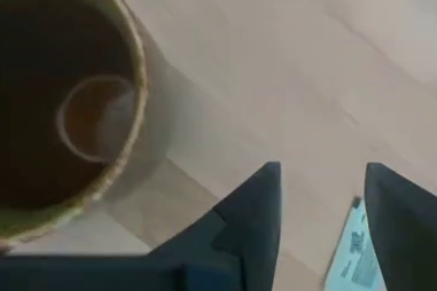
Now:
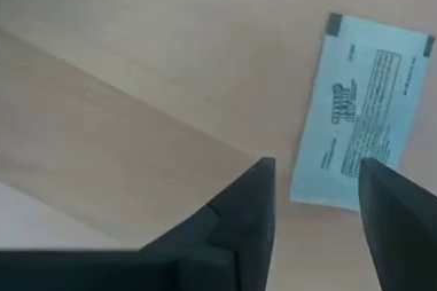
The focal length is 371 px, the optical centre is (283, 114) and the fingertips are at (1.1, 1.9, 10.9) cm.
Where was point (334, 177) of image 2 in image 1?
[347, 282]
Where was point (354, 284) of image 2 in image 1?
out of view
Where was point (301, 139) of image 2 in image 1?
[333, 259]
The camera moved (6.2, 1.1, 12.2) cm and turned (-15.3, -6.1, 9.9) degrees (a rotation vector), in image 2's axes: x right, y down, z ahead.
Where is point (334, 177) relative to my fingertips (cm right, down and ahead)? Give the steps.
Match in image 1: (347, 282)
Lens distortion: small
Corrected for the turn = (347, 282) rotated by (15.3, 6.1, -9.9) degrees = (401, 161)
Shift in x = 401 - 334 = 67 px
Pixels from centre = 401 - 283 = 118 px
Depth = (focal length · move right - pixels from centre · move ahead) / shift = (371 · 6.2 - 118 · 12.2) / 67 = (2300.2 - 1439.6) / 67 = 860.6 / 67 = 12.8 cm
Right of the camera = (x - centre x) · depth / focal length = (334 - 283) · 12.8 / 371 = 1.8 cm
Down from the camera = (y - centre y) · depth / focal length = (177 - 114) · 12.8 / 371 = 2.2 cm
Offset = (right, down, depth) - fingertips = (1.8, 2.2, 12.8) - (1.1, 1.9, 10.9) = (0.7, 0.3, 1.9) cm
Is that point where the fingertips would close? no
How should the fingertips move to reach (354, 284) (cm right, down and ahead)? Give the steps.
Match in image 1: out of view, so can't triangulate
Estimated depth ≈ 13.3 cm
Right of the camera = (x - centre x) · depth / focal length = (354 - 283) · 13.3 / 371 = 2.5 cm
Down from the camera = (y - centre y) · depth / focal length = (284 - 114) · 13.3 / 371 = 6.1 cm
Offset = (right, down, depth) - fingertips = (2.5, 6.1, 13.3) - (1.1, 1.9, 10.9) = (1.4, 4.2, 2.4) cm
Is that point where the fingertips would close? no
